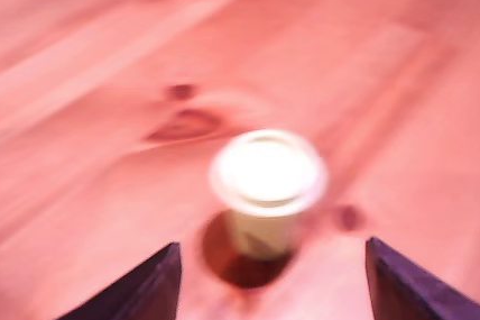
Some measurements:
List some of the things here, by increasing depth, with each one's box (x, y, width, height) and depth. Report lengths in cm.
- white cup: [210, 129, 117, 131], 16.9 cm
- white round object: [221, 138, 95, 67], 17.2 cm

